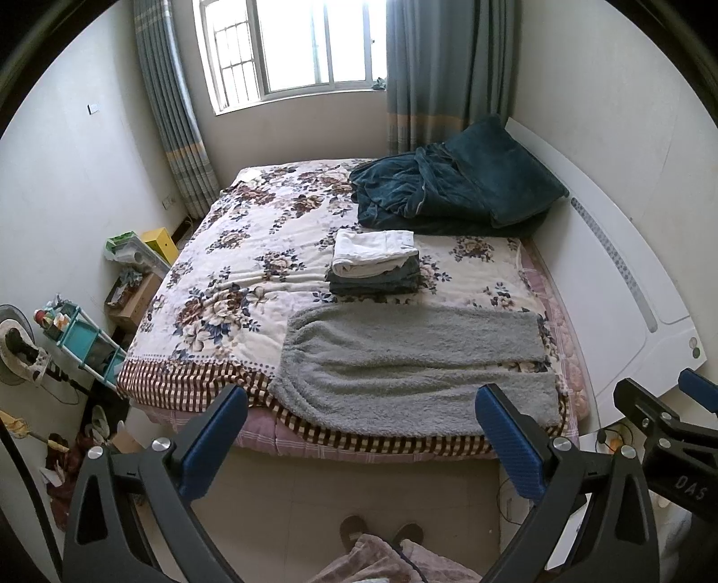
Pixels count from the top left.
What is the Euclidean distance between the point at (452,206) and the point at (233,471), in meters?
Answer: roughly 1.525 m
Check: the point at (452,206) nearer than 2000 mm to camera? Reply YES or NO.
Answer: YES
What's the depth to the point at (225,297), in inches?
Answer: Close to 38.8 in.
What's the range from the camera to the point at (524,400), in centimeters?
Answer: About 67.1 cm from the camera.
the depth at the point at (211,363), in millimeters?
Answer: It's 797 mm away.
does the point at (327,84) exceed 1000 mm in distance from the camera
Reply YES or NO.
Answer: YES
